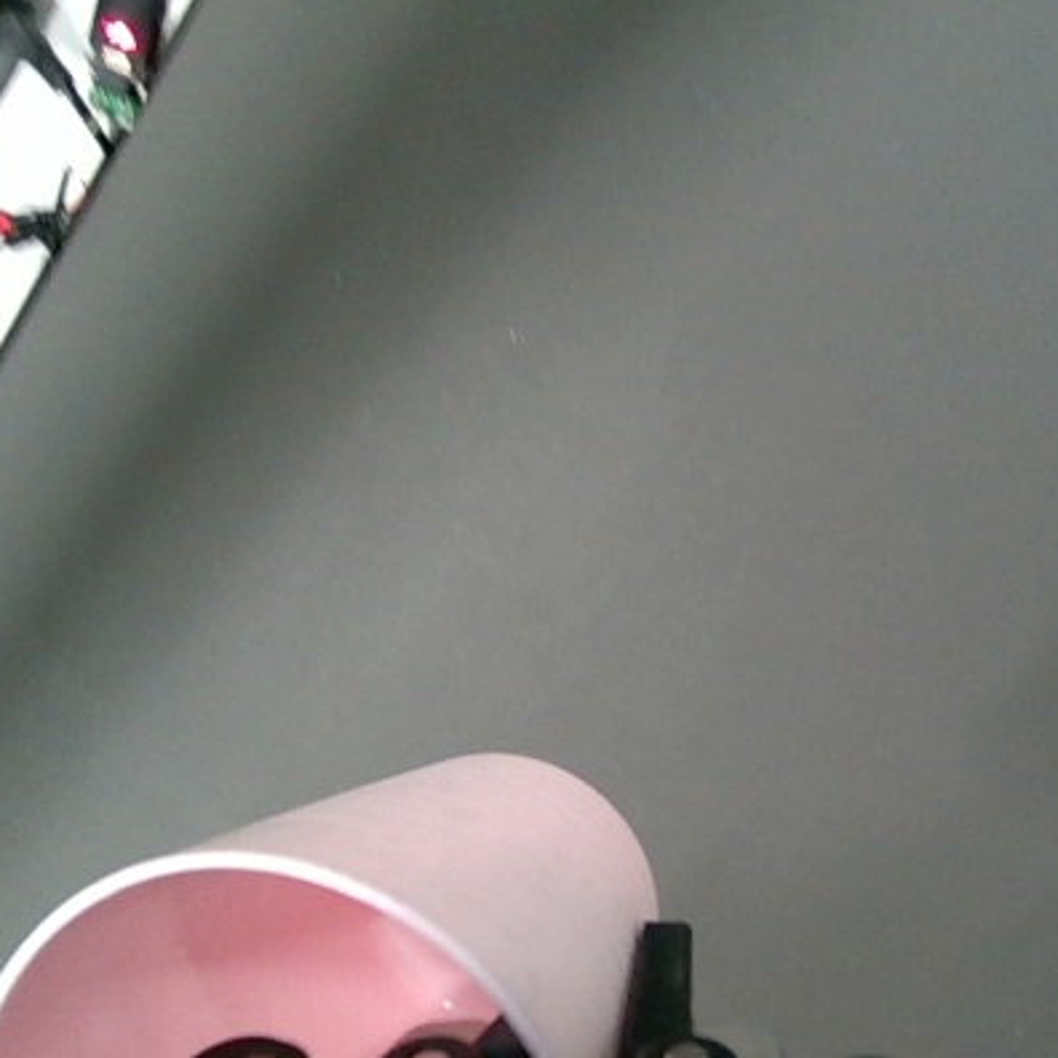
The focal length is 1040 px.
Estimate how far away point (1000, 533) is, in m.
0.526
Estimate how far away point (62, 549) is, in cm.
66.5
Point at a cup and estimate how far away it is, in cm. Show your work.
Location: (471, 888)
Opposite edges: (24, 940), (621, 1030)
Apparent span = √((621 - 24)² + (1030 - 940)²) = 604 px
Real span ≈ 7.9 cm
Depth = focal length × real span / apparent span = 1040 × 7.9 / 604 = 13.6 cm
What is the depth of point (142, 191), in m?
0.583
